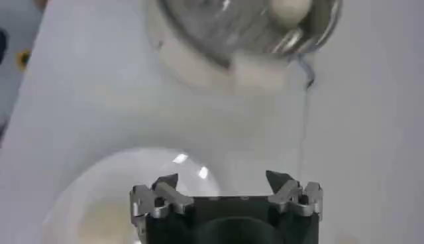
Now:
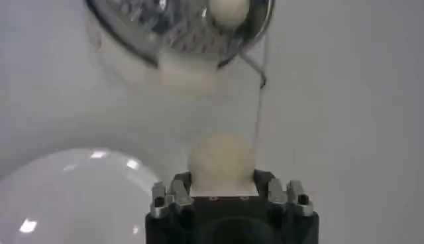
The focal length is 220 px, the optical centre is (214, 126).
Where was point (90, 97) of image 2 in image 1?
[149, 96]
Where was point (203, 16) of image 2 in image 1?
[262, 14]
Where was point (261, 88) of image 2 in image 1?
[308, 87]
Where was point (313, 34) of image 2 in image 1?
[361, 30]
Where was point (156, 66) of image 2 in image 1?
[225, 67]
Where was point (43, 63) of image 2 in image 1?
[108, 64]
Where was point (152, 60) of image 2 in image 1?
[220, 61]
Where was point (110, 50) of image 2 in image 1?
[172, 50]
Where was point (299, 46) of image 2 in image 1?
[346, 44]
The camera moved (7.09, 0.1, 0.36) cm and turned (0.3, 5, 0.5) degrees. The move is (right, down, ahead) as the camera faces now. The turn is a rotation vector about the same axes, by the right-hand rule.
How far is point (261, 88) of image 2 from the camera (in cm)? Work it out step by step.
In image 1: (308, 87)
Lens distortion: small
Without the rotation = (308, 87) rotated by (-0.3, -5, -0.5) degrees = (286, 89)
Parallax in x = 286 - 261 = 25 px
Pixels from centre = 286 - 214 = 72 px
Depth = (focal length · move right - pixels from centre · move ahead) / parallax = (220 · 7.09 - 72 · 0.36) / 25 = (1559.8 - 25.92) / 25 = 1533.88 / 25 = 61.4 cm
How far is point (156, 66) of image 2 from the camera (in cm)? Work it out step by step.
In image 1: (225, 67)
Lens distortion: small
Without the rotation = (225, 67) rotated by (-0.3, -5, -0.5) degrees = (205, 68)
Parallax in x = 205 - 156 = 49 px
Pixels from centre = 205 - 214 = -9 px
Depth = (focal length · move right - pixels from centre · move ahead) / parallax = (220 · 7.09 - (-9) · 0.36) / 49 = (1559.8 - (-3.24)) / 49 = 1563.04 / 49 = 31.9 cm
